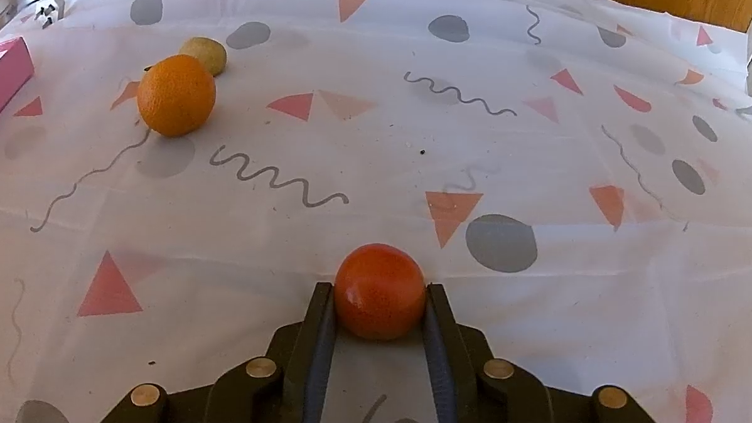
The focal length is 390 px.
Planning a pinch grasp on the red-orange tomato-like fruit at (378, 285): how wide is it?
2.7 centimeters.

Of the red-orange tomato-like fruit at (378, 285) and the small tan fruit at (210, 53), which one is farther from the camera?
The small tan fruit.

